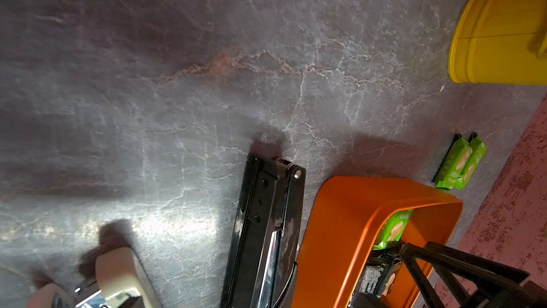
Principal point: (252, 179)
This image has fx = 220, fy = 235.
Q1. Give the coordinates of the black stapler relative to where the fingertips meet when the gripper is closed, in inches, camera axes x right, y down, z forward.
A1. (0.4, -0.3, 2.4)

